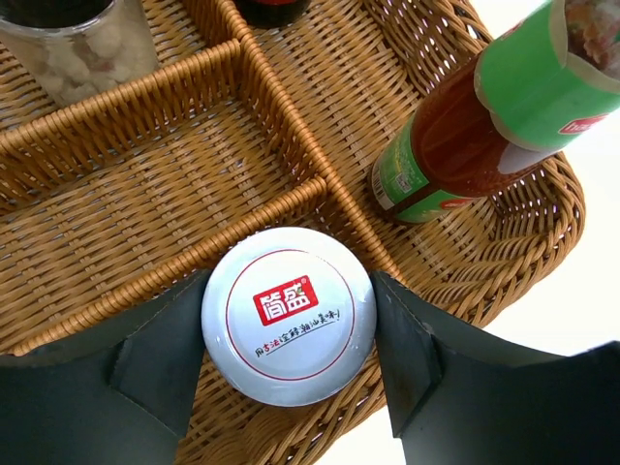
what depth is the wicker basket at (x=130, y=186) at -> 22.0 cm
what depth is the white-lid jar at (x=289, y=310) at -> 12.3 cm
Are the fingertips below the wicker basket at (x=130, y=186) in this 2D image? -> yes
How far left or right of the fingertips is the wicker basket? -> 9.6 cm to the left
